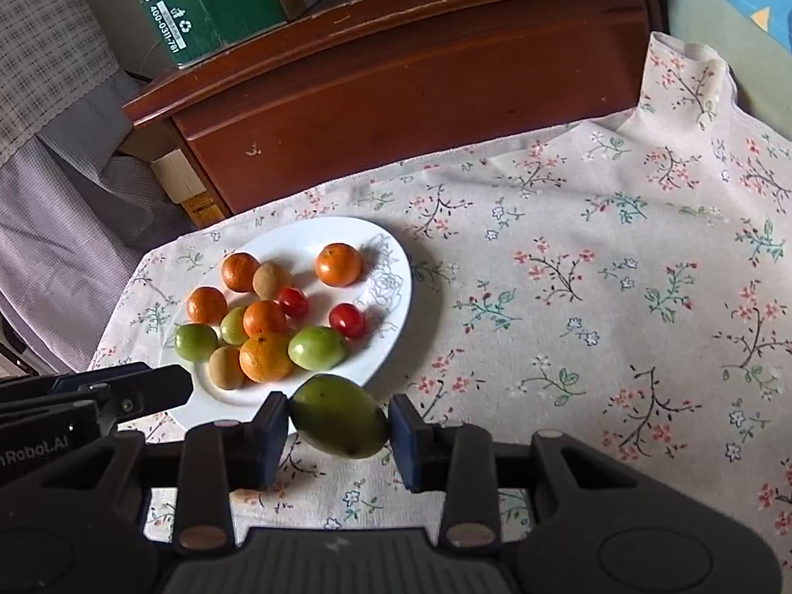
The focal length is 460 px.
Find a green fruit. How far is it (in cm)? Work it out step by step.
Position in the image: (340, 424)
Opposite edges: (298, 388), (380, 450)
Apparent size = sqrt((380 - 298)^2 + (450 - 388)^2) = 103 px
Physical size: about 3.3 cm
Distance from the camera = focal length * physical size / apparent size = 460 * 3.3 / 103 = 14.7 cm
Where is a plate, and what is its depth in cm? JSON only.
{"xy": [394, 313], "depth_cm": 28.4}
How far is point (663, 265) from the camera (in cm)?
23.5
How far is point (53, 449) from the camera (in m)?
0.114
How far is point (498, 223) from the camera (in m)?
0.316
